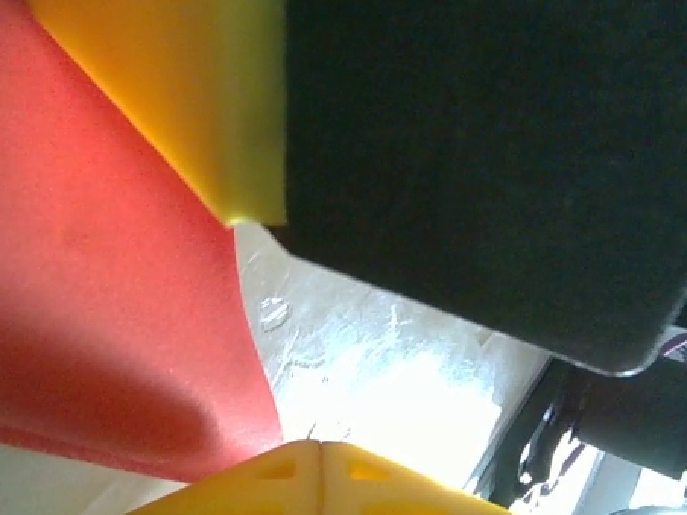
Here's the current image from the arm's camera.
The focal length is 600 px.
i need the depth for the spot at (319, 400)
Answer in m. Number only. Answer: 0.130
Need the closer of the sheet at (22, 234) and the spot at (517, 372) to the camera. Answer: sheet at (22, 234)
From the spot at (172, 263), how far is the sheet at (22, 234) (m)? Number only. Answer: 0.023
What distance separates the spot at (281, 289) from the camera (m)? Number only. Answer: 0.108
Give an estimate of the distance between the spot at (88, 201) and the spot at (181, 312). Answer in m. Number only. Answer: 0.024
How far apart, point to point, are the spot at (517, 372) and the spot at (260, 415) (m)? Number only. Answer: 0.184
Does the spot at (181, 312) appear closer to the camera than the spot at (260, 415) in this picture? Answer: yes
